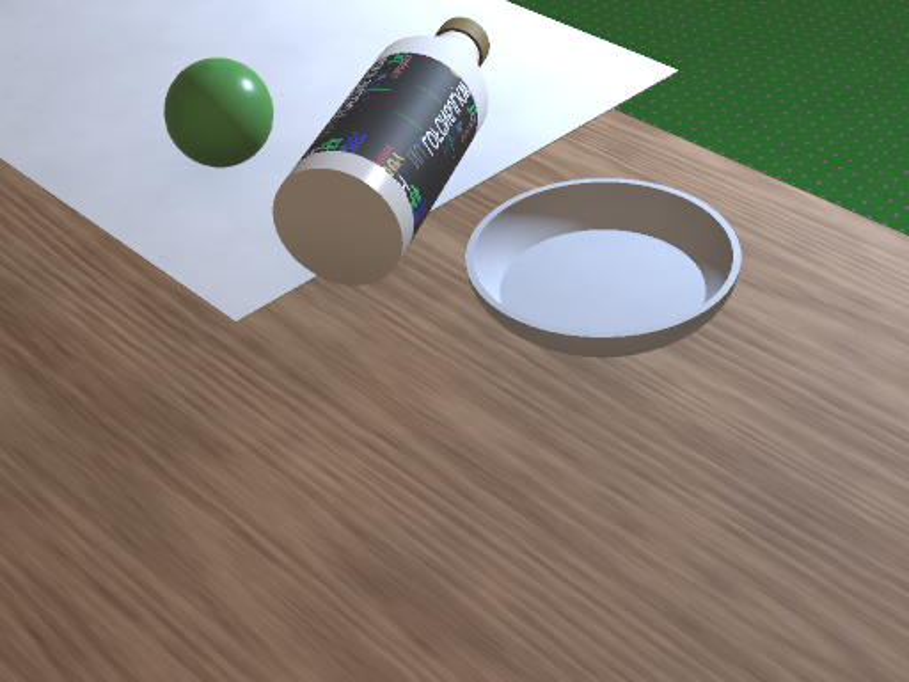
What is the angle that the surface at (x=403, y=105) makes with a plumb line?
68°

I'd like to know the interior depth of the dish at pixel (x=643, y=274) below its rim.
2.0 centimetres

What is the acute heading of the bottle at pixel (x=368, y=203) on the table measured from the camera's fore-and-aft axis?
21°

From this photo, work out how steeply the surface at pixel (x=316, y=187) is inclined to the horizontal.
90°

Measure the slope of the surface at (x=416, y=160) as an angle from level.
57°

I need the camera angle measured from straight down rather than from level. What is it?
52°

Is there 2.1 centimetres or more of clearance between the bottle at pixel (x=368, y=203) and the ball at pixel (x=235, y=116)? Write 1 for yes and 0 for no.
1

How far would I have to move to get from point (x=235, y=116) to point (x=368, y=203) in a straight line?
12.5 centimetres

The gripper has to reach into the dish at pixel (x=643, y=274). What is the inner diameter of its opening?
11.5 centimetres

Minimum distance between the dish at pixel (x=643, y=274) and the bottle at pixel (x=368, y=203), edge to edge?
2.6 centimetres

